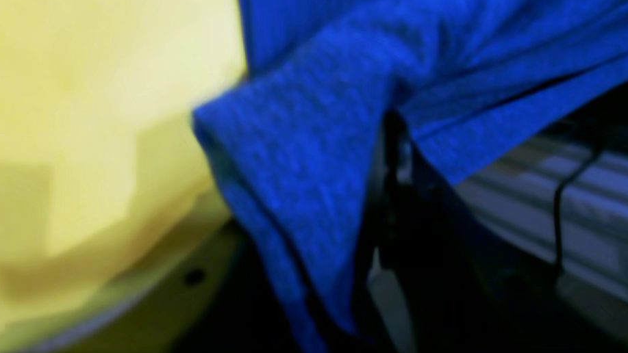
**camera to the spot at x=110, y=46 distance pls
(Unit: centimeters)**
9.7 cm

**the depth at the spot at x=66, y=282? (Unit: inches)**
4.5 in

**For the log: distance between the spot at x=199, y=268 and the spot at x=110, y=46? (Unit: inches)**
2.4 in

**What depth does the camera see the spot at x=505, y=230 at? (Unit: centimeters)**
25.2 cm

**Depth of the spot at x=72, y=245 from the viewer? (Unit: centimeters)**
11.1 cm

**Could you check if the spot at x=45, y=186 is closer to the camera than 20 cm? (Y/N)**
Y

